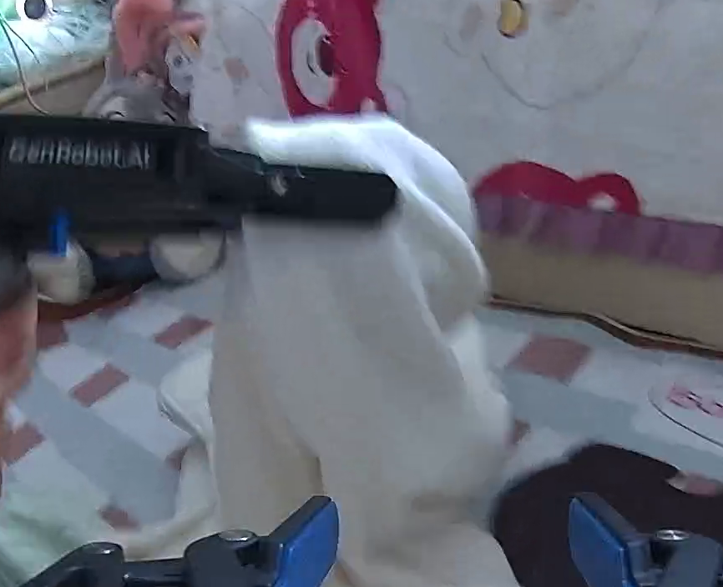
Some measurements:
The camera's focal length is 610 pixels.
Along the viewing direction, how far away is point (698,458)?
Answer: Roughly 37.3 cm.
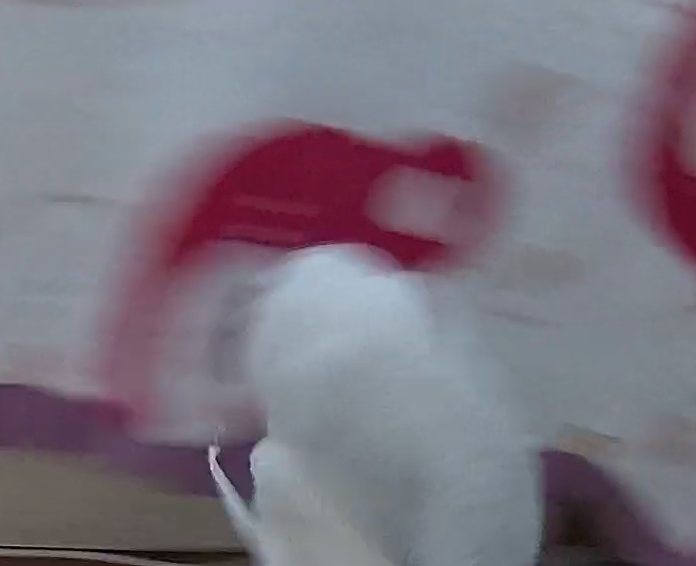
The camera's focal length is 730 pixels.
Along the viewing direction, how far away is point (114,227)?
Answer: Roughly 30.6 cm.
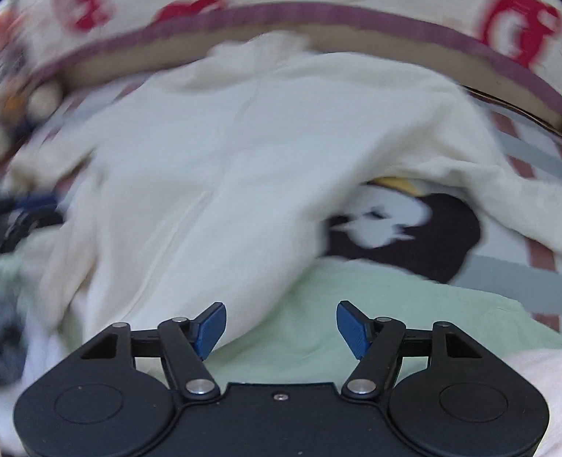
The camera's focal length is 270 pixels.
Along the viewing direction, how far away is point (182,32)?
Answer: Roughly 46.1 cm.
